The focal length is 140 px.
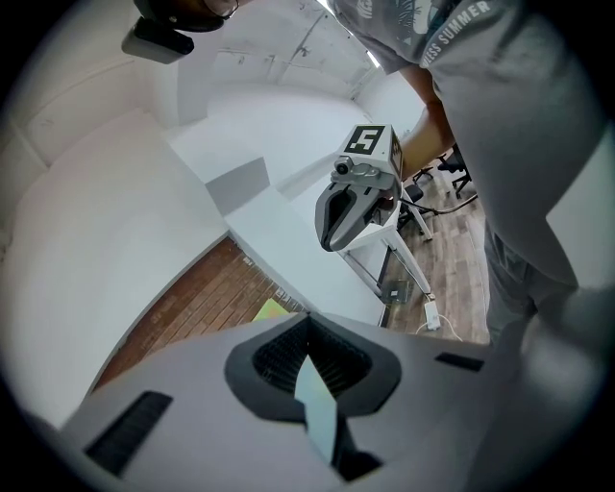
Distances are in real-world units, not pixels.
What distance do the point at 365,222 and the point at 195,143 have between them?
3.184 ft

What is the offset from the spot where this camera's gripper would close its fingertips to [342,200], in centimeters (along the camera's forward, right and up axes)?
(10.9, 4.6, 12.2)

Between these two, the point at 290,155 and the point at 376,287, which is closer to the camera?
the point at 290,155

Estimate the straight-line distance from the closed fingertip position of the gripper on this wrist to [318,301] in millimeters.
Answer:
815

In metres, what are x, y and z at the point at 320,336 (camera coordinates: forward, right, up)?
(0.091, 0.009, -0.065)

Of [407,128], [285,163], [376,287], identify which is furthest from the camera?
[407,128]

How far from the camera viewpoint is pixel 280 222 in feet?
2.938

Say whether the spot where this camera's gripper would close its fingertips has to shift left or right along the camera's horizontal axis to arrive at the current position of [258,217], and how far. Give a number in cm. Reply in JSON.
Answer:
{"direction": "left", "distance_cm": 30.5}

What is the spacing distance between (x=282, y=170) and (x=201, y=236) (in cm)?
78.6

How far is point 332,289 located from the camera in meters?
0.940

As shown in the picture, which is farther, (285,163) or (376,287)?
(376,287)

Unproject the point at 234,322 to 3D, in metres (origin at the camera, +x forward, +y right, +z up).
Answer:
(0.758, -0.438, -0.471)

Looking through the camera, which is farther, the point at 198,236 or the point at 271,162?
the point at 271,162

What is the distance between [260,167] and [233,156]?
176mm

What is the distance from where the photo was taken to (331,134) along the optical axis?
175.7cm

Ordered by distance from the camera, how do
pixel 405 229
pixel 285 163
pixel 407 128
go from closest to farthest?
1. pixel 285 163
2. pixel 405 229
3. pixel 407 128

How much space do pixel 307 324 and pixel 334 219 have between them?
0.510 ft

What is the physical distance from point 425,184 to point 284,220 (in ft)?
9.680

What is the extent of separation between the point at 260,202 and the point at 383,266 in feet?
5.019

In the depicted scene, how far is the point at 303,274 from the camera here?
34.29 inches

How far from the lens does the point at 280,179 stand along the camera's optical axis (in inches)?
41.53

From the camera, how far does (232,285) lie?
81.7cm

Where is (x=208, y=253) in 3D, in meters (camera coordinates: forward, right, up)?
(0.797, -0.618, -0.057)

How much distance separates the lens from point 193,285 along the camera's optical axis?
70.2cm

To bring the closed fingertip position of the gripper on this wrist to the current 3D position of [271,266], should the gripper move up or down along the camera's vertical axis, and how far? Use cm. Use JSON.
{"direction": "down", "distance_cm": 7.3}

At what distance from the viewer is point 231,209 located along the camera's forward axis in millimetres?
753

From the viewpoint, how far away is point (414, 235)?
163.2 centimetres
